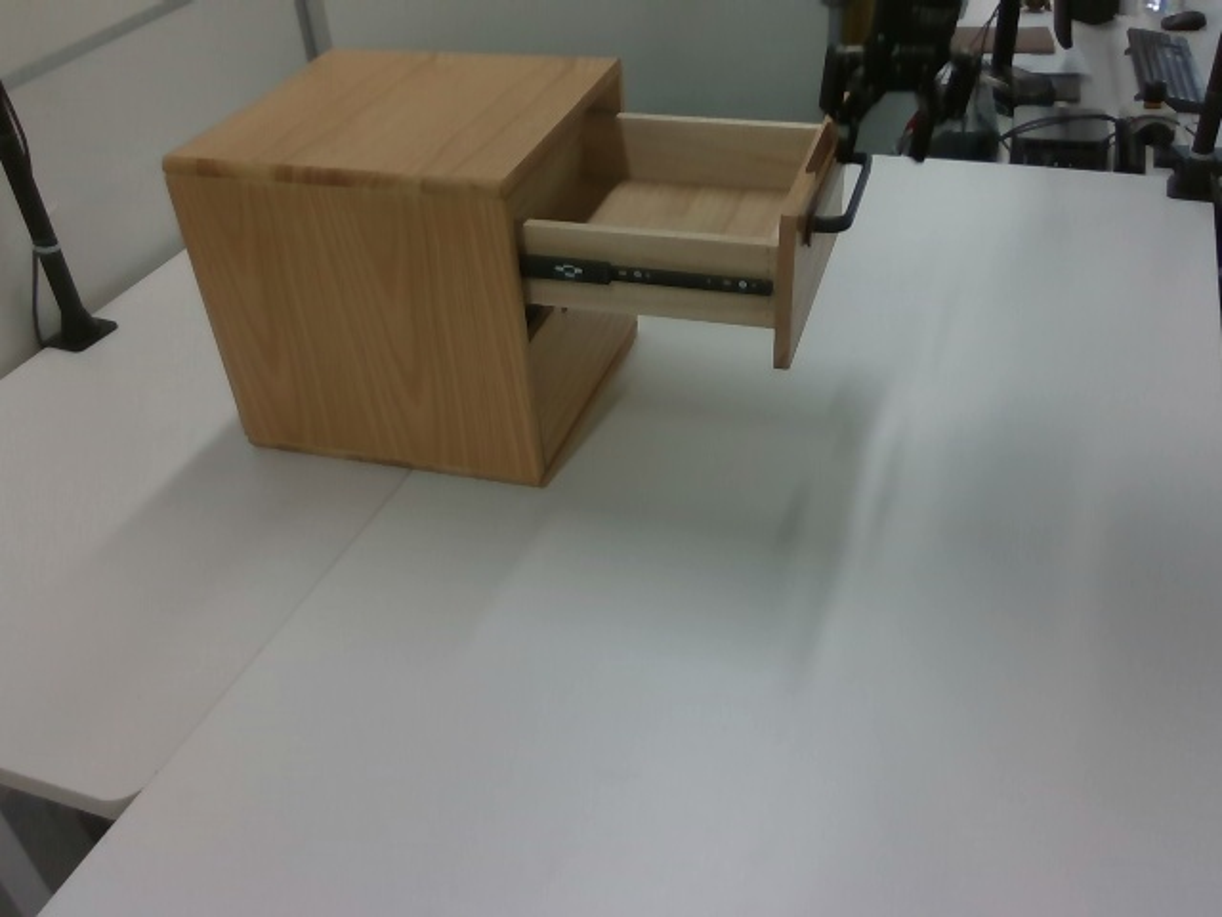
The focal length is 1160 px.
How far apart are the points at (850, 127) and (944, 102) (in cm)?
9.9
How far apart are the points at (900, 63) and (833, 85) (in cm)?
6.0
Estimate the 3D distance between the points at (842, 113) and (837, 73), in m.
0.038
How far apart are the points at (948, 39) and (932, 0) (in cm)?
4.1
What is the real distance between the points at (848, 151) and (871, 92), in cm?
5.8
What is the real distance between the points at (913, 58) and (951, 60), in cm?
4.3
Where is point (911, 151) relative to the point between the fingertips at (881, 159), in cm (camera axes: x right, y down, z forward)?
3.1, -1.0, 0.9
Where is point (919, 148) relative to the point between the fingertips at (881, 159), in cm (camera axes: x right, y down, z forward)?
3.5, -1.0, -0.5
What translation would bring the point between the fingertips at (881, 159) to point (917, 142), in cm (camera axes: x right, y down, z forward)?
3.4, -1.6, -0.2
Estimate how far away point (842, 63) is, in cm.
102.1
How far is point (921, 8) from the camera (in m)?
0.983
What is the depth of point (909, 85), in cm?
104.9
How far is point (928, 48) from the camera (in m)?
1.031
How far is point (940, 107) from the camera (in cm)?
106.9
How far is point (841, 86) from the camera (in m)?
1.033
